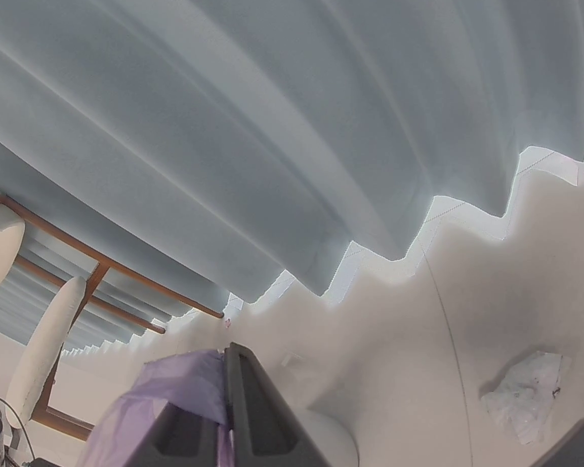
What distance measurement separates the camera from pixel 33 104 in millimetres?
272

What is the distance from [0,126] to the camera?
9.82 inches

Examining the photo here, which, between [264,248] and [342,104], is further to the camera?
[264,248]

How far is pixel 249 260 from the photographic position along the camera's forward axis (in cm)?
62.5

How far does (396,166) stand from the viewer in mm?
408

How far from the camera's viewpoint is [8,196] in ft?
1.149

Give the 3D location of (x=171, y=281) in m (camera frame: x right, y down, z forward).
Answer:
(-0.312, 0.129, 0.635)

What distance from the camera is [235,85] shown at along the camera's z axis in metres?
0.274

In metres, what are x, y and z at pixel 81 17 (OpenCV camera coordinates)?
(-0.253, -0.282, 0.200)

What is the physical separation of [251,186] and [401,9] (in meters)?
0.312

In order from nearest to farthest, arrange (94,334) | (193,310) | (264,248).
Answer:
1. (264,248)
2. (193,310)
3. (94,334)

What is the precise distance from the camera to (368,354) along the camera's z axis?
46.8 centimetres

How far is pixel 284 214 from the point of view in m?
0.463

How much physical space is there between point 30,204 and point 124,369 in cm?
86.8

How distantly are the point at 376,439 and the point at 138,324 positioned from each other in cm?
89.1

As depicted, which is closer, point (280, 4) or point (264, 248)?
point (280, 4)

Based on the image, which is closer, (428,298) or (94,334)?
(428,298)

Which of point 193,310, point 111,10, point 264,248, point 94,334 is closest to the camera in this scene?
point 111,10

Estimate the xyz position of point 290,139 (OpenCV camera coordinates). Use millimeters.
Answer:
(0, -118, 325)

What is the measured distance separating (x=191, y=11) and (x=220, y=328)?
2.492 ft

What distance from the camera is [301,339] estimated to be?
0.569 meters

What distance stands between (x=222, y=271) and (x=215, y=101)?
383 mm

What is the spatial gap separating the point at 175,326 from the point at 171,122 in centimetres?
82.5
